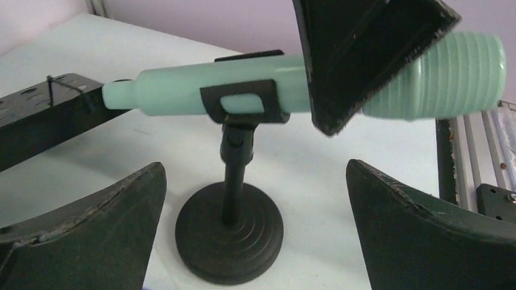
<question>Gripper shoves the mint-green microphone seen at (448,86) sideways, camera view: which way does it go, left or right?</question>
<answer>Right.</answer>
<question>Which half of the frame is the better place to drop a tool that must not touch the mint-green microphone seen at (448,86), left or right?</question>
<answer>Left.</answer>
